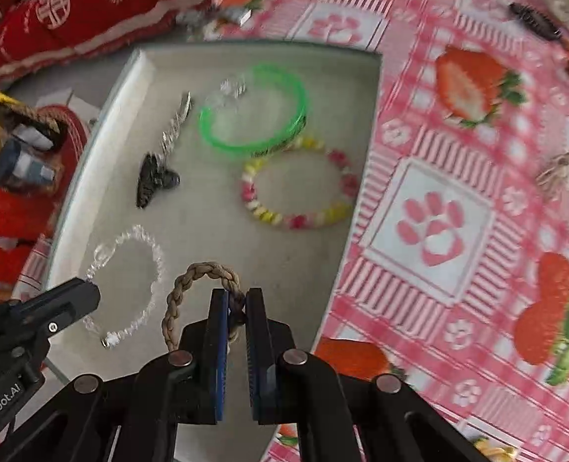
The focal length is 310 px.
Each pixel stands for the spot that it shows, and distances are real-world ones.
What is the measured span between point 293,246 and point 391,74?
0.148 meters

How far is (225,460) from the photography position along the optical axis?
0.161m

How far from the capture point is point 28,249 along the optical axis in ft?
1.220

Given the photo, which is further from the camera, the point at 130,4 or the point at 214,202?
the point at 130,4

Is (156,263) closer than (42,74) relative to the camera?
Yes

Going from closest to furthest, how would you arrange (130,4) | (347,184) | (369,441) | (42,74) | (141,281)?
(369,441) < (347,184) < (141,281) < (130,4) < (42,74)

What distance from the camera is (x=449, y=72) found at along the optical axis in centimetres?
18.8

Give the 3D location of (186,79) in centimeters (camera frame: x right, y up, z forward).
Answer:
(-8.1, 13.2, 23.1)

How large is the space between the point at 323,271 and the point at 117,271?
0.156m

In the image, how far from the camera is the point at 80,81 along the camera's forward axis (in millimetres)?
1065

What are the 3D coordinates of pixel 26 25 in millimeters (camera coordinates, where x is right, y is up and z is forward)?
(-1109, 939, 748)

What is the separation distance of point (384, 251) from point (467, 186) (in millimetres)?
73

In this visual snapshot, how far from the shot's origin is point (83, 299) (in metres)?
0.141

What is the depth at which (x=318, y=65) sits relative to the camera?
191 millimetres

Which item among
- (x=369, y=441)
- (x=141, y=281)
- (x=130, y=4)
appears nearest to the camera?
(x=369, y=441)

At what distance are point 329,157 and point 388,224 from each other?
0.056 m

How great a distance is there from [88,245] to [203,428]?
0.583 ft

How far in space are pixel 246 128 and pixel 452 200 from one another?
149 mm

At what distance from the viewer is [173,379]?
0.065 metres

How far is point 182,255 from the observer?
0.657ft

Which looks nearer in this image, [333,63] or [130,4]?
[333,63]

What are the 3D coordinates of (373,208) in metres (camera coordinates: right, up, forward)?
(0.056, 0.014, 0.185)

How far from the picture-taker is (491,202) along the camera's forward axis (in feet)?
0.550
